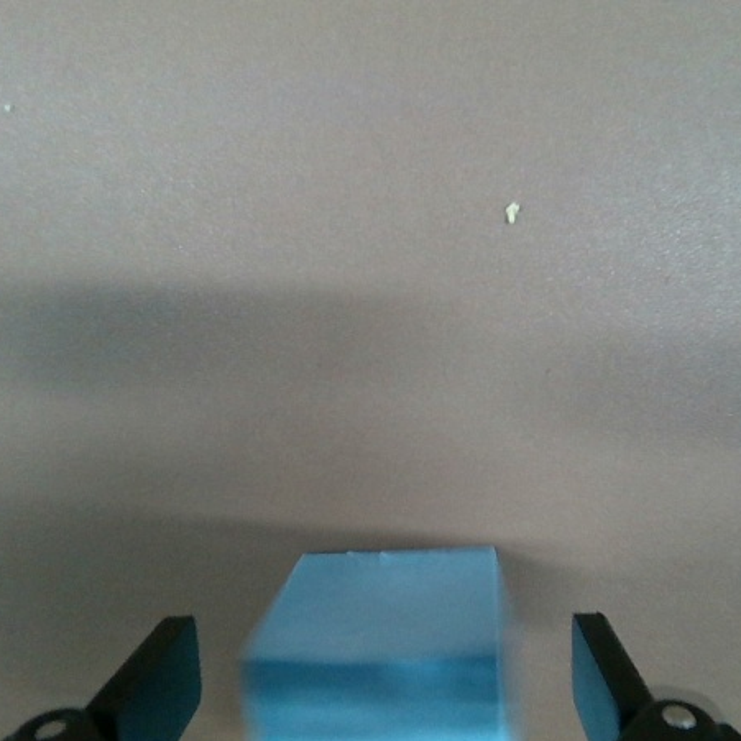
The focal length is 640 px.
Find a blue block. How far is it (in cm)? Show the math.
Position in the image: (378, 682)
Edges: (243, 676), (507, 667)
Apparent size = √((507 - 243)² + (676 - 667)²) = 264 px
Real size ≈ 5.9 cm
Distance from the camera = focal length × real size / apparent size = 640 × 5.9 / 264 = 14.3 cm
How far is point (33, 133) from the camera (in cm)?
18.2
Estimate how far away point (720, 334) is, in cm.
18.7
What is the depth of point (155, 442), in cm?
19.7
